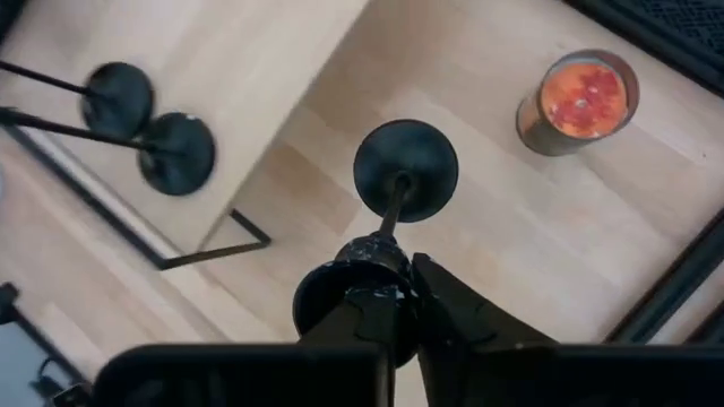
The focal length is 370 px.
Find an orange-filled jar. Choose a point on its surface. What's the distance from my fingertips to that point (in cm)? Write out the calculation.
Where the fingertips would meet: pixel (400, 269), depth ≈ 10.9 cm
Orange-filled jar: pixel (577, 100), depth ≈ 30.8 cm
Forward = object depth − fingertip depth = 30.8 − 10.9 = 19.9 cm
Right of the fingertips ≈ 17.0 cm
Down from the fingertips ≈ -10.9 cm
Distance = √(forward² + right² + down²) = √(19.9² + 17.0² + (-10.9)²) = 28.4 cm
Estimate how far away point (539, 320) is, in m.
0.391
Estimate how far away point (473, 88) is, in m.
0.408
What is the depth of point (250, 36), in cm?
30.0
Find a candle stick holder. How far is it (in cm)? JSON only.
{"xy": [404, 170], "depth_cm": 16.9}
